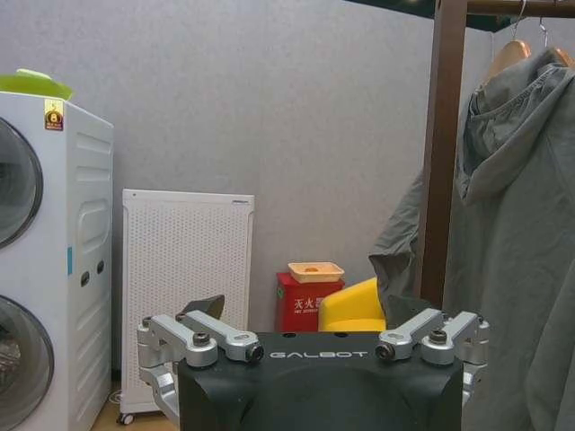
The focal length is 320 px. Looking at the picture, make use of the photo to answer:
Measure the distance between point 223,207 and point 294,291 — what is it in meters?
0.446

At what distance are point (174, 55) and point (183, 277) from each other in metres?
0.959

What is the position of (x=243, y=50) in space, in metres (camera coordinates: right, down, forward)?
(-0.158, -0.749, 1.409)

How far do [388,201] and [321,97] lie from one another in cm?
71.3

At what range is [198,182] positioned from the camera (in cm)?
147.4

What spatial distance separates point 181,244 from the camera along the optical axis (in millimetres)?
1222

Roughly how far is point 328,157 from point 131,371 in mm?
1322

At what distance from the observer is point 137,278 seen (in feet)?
3.868

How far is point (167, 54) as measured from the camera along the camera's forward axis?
4.452 ft

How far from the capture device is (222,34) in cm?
137.1

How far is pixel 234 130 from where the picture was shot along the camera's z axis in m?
1.499

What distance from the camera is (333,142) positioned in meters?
1.679

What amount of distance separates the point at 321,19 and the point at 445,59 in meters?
1.234

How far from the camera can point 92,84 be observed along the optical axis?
50.48 inches

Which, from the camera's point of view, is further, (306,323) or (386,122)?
(386,122)

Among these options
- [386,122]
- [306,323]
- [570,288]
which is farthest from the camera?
[386,122]

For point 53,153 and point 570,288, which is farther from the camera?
point 53,153

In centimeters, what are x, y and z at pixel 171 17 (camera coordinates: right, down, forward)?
(-45.4, -84.1, 131.2)

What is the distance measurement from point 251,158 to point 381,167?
2.543ft

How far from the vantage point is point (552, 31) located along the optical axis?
132.7 cm

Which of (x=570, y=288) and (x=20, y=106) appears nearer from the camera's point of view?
(x=570, y=288)

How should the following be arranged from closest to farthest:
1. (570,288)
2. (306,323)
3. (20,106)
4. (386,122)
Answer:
(570,288) → (20,106) → (306,323) → (386,122)

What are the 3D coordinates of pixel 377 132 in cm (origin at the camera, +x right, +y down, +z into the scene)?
(56.0, -47.8, 177.8)
